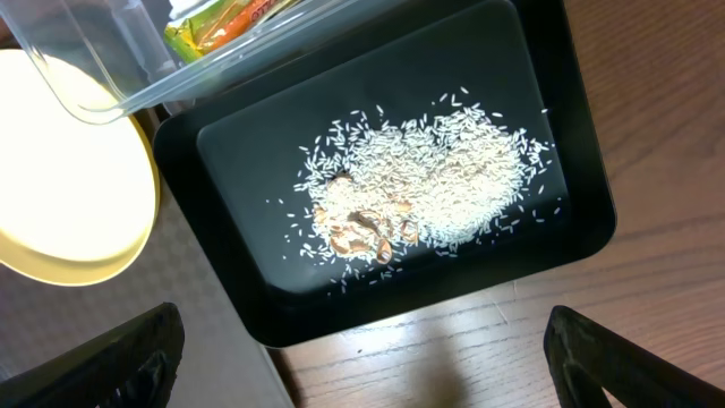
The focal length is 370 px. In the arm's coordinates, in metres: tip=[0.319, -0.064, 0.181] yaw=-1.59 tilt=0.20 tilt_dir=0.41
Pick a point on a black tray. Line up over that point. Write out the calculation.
Black tray: pixel (489, 45)
Going straight down, the gripper lands at: (381, 188)
Offset right in the picture ≈ 0.070 m
Offset up in the picture ≈ 0.098 m
Picture right, in the arm's axes = (cos(yaw), sin(yaw)) = (cos(-1.59), sin(-1.59)) = (-0.019, -1.000)
Picture up, in the arm's axes = (-sin(yaw), cos(yaw)) = (1.000, -0.019)
Move = offset right × picture right + offset up × picture up = 0.070 × (-0.019, -1.000) + 0.098 × (1.000, -0.019) = (0.097, -0.072) m
Target = tip + move = (0.319, -0.064) + (0.097, -0.072) = (0.416, -0.136) m
Distance to move = √(0.097² + (-0.072)²) = 0.121 m
Lined up before moving (within 0.02 m)? 0.121 ≥ 0.02, so no
